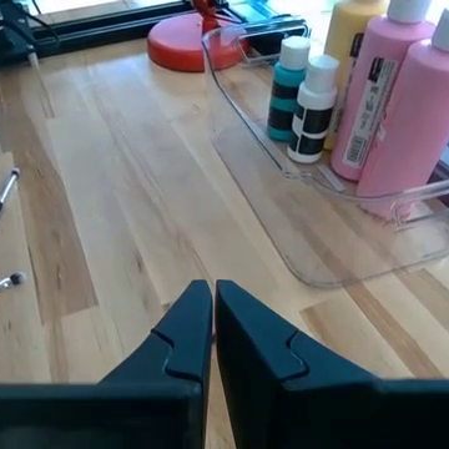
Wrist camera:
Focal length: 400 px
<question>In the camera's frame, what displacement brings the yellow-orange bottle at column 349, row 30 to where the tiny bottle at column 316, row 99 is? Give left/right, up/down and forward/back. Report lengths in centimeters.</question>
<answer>2.1 cm to the left, 5.1 cm down and 2.3 cm forward</answer>
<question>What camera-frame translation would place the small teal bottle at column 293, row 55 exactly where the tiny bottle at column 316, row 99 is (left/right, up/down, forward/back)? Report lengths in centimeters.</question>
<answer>1.7 cm to the right, 4.4 cm down and 1.1 cm back</answer>
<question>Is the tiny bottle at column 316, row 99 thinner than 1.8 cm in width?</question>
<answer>no</answer>
